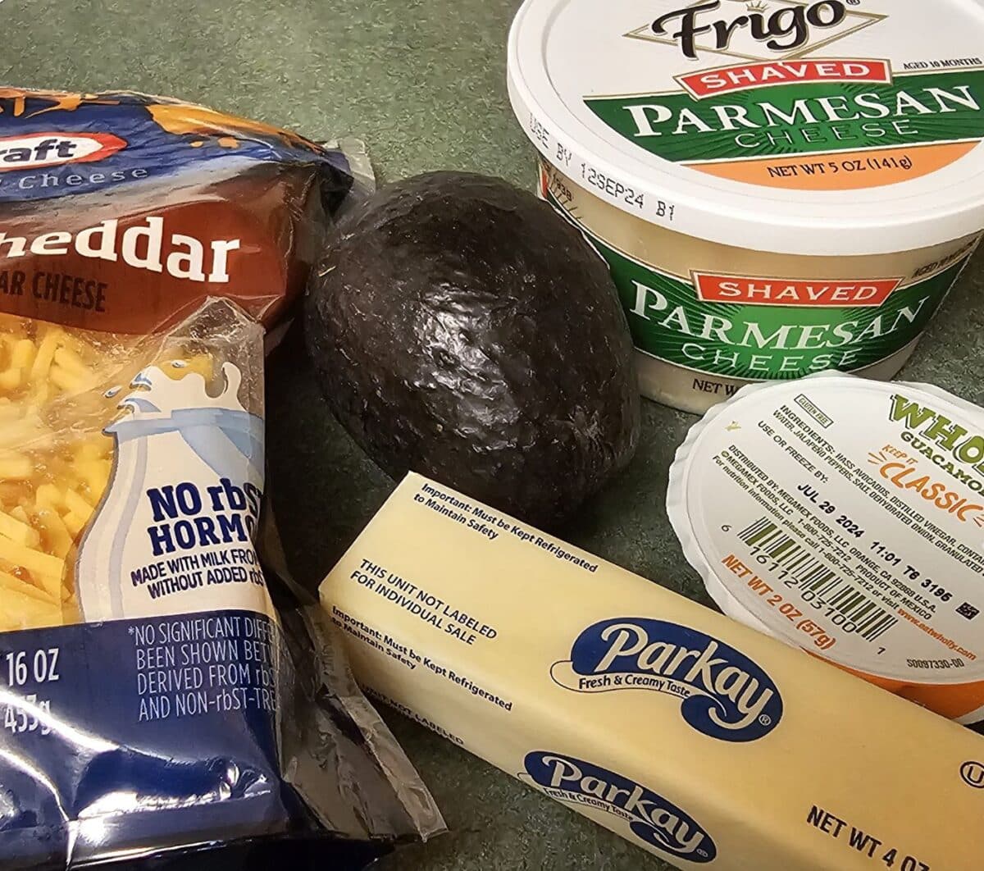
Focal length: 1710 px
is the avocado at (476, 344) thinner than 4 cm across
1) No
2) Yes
1) No
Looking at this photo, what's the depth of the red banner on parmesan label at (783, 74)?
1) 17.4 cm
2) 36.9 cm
2) 36.9 cm
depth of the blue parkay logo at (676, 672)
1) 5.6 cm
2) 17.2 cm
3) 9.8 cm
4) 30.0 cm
4) 30.0 cm
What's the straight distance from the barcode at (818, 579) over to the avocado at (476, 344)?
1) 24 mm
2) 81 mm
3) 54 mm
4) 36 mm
2) 81 mm
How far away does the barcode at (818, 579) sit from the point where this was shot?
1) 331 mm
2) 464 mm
1) 331 mm
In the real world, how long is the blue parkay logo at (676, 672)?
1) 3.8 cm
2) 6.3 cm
1) 3.8 cm
